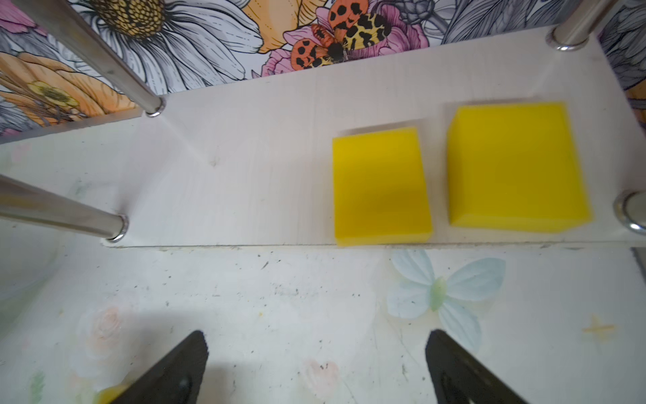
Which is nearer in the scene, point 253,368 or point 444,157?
point 444,157

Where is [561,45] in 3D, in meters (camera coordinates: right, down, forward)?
(0.228, -0.144, 0.211)

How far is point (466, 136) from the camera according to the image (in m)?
0.176

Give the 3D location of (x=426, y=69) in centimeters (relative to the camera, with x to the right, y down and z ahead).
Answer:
(11.5, -13.8, 23.7)

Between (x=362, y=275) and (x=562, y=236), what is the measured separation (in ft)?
0.533

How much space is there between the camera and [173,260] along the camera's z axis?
306mm

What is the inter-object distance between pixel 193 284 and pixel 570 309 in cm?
39.6

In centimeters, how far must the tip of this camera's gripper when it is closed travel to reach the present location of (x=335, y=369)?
16.6

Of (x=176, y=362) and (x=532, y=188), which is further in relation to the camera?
(x=532, y=188)

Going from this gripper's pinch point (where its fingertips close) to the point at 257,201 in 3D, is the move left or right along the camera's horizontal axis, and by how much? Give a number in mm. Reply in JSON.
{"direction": "left", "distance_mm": 61}

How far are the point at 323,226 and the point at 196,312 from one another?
195 millimetres

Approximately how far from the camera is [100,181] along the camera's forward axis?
383 mm

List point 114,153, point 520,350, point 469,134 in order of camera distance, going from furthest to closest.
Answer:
point 114,153 → point 520,350 → point 469,134

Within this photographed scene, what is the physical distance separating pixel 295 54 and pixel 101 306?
43.9cm

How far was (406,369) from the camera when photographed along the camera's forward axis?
8.50 inches

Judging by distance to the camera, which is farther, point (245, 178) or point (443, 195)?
point (245, 178)

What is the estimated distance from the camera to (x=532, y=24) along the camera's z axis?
12.39 inches

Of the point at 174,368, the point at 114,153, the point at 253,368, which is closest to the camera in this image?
the point at 174,368

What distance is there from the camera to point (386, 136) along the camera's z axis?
19.5cm

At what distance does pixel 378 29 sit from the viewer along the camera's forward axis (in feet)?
1.075

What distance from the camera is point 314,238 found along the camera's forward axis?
20.6 centimetres

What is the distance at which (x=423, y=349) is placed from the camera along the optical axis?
0.218m

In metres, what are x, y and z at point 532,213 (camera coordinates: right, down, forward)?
(0.143, 0.001, 0.150)

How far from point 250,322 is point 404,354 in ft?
0.546

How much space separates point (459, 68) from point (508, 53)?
0.047 m

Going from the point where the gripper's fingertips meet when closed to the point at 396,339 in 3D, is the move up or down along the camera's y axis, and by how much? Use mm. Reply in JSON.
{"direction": "down", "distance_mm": 68}

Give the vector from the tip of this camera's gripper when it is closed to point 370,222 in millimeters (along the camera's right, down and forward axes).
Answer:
(41, -42, 82)
